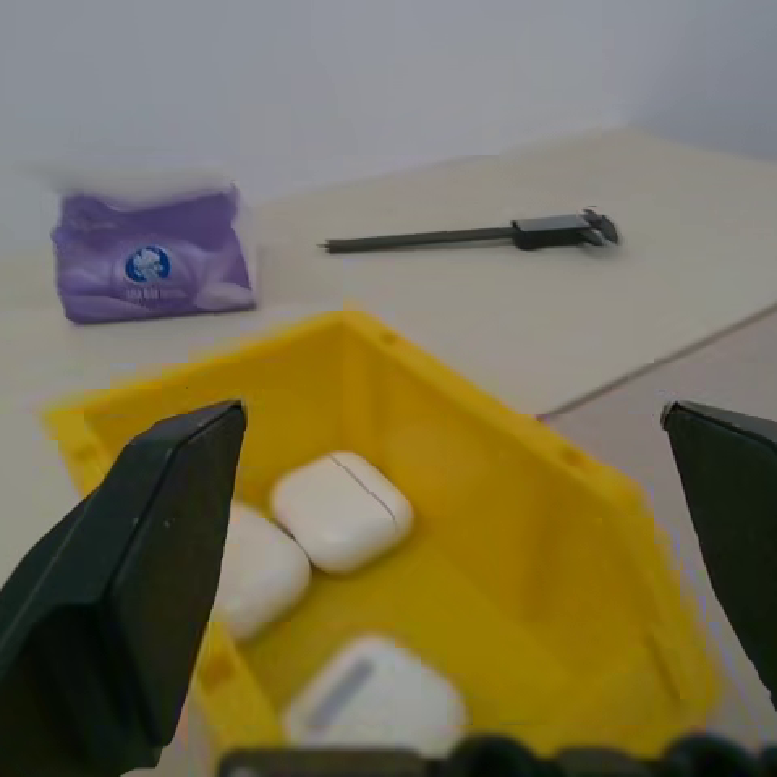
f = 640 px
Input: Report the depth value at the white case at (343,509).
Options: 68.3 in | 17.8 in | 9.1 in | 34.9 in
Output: 9.1 in
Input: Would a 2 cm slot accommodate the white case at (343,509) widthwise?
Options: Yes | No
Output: No
